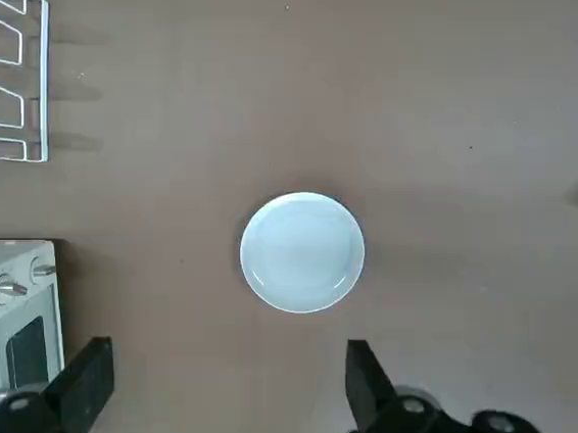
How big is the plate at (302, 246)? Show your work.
Real size ≈ 18.5 cm
Edges: (240, 252), (364, 252)
Size in the image = 364 - 240 = 124 px
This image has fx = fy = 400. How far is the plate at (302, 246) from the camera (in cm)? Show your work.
Distance from the camera = focal length * real size / size in the image = 400 * 18.5 / 124 = 59.7 cm
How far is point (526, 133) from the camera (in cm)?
58.1
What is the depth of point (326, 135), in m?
0.58
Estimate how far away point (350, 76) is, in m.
0.57
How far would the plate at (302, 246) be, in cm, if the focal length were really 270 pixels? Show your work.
Distance from the camera = focal length * real size / size in the image = 270 * 18.5 / 124 = 40.3 cm
